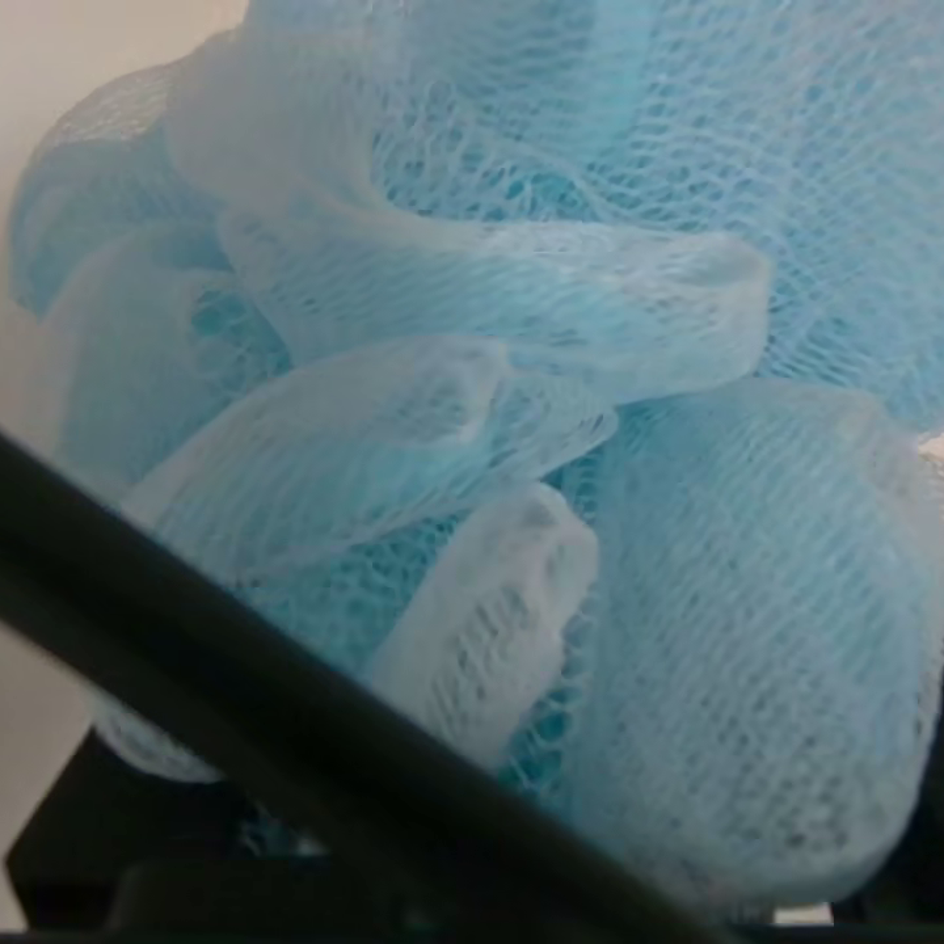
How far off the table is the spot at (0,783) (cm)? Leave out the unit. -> 0.0
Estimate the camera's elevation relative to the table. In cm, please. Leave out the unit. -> 23.9
